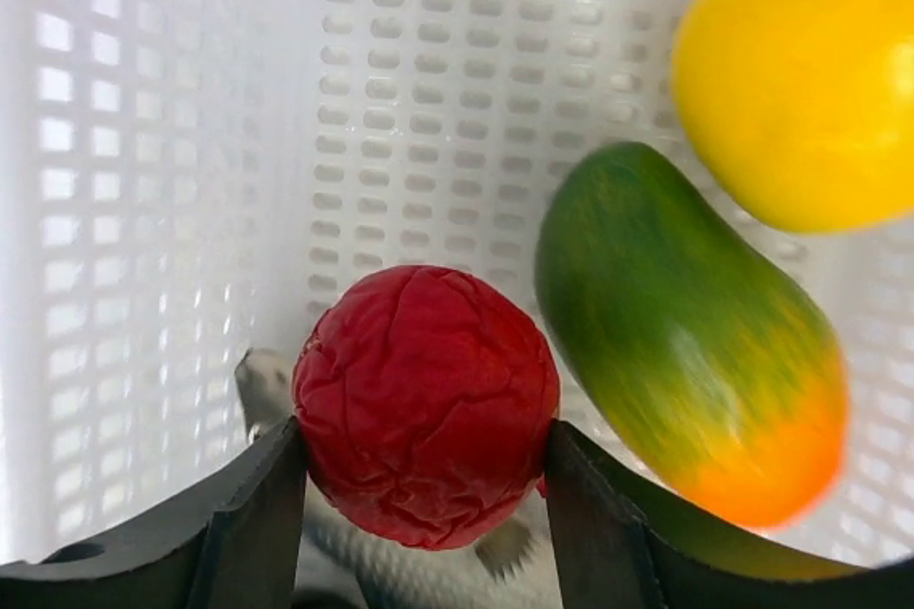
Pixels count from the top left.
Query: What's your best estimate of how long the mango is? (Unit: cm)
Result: 11.1 centimetres
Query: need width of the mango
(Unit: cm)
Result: 6.1 centimetres
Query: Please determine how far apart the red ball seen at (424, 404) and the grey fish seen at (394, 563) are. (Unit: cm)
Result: 10.0 centimetres
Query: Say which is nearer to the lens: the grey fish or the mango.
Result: The mango
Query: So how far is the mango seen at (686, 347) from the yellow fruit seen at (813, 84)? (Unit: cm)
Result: 6.5 centimetres
